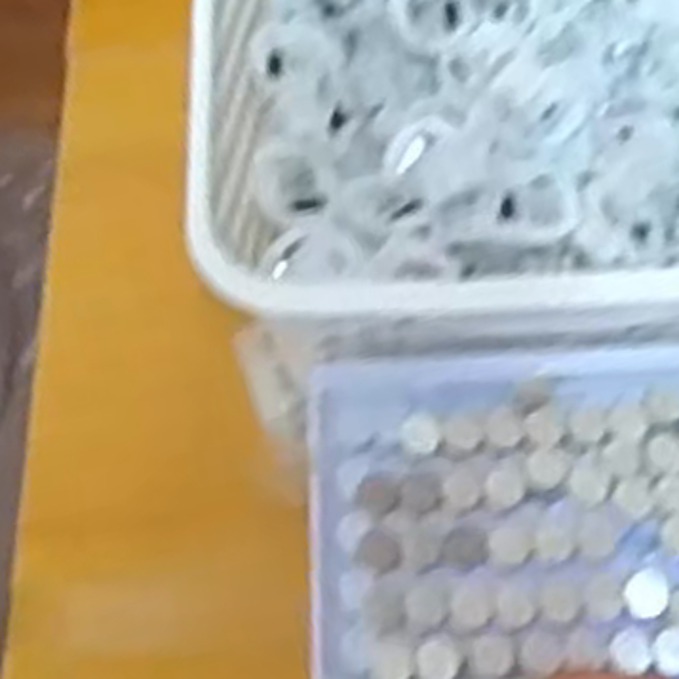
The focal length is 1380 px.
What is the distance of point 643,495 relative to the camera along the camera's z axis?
0.379 metres

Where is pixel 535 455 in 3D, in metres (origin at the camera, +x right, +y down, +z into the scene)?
(0.054, 0.032, 0.386)

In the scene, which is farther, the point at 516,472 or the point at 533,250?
the point at 533,250

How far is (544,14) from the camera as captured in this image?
19.04 inches

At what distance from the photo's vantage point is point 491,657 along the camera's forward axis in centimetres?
36.6

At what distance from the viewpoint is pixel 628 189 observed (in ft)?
1.415

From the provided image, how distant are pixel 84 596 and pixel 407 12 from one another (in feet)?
0.756

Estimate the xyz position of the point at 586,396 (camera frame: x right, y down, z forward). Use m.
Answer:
(0.071, 0.016, 0.394)

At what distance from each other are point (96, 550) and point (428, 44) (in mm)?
210

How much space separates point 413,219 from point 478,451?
80 mm

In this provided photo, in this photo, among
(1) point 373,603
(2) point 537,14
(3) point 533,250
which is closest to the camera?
(1) point 373,603

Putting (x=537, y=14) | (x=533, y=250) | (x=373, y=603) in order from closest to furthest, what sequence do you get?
(x=373, y=603) < (x=533, y=250) < (x=537, y=14)

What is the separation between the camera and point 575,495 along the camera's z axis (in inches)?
14.99

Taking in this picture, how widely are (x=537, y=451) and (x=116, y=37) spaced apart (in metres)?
0.274

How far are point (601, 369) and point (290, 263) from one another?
97mm

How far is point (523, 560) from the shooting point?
375 millimetres

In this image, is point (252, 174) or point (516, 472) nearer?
point (516, 472)

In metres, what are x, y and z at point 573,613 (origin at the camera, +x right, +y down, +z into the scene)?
(0.062, 0.071, 0.369)

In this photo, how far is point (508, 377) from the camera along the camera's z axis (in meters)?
0.408

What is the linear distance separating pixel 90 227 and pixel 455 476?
20.2cm

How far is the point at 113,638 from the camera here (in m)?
0.482

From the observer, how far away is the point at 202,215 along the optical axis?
38.5cm

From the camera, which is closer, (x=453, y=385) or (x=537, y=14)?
(x=453, y=385)
